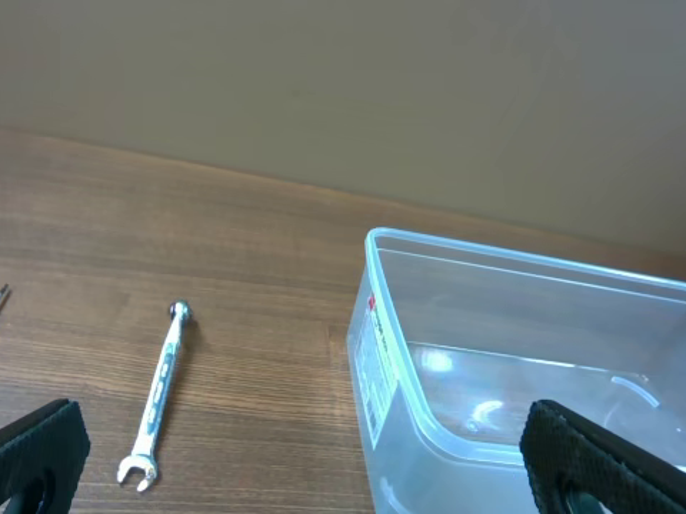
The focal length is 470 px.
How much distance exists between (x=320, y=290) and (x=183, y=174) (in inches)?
9.79

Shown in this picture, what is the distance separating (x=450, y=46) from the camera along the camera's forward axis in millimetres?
546

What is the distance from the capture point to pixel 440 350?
391 millimetres

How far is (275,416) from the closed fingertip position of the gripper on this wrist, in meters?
0.21

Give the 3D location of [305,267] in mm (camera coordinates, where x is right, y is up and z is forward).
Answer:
(-37, -10, 448)

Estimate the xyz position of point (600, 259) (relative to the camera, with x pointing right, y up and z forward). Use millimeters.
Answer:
(351, -3, 657)

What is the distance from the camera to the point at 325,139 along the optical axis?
591 mm

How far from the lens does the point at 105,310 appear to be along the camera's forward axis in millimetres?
330

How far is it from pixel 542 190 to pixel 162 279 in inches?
20.57

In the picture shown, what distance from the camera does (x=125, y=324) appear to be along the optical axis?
0.32 metres

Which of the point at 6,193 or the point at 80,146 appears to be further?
the point at 80,146

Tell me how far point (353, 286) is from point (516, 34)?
1.164 feet

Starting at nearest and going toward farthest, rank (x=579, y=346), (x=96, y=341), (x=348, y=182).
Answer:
(x=96, y=341) < (x=579, y=346) < (x=348, y=182)

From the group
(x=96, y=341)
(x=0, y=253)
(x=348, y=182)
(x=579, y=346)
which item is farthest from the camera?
(x=348, y=182)

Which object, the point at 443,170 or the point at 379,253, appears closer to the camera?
the point at 379,253

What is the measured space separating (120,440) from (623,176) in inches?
26.95

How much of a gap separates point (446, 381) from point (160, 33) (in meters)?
0.47

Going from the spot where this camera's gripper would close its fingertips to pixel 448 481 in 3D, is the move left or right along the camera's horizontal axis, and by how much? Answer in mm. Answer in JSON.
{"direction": "right", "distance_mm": 54}

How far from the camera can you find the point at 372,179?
628 mm

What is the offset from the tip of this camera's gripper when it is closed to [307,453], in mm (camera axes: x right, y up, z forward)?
(-13, -85, 184)

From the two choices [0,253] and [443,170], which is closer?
[0,253]

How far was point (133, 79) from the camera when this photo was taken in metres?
0.53

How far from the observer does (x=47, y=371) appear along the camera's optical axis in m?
0.27

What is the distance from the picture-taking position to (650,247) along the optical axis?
2.396 feet

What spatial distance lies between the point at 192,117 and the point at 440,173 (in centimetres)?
32.9

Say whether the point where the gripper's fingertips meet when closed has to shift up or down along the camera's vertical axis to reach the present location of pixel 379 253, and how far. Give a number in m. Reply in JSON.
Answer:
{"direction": "up", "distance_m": 0.036}

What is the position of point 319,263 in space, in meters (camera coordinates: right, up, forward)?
(-0.024, -0.006, 0.460)
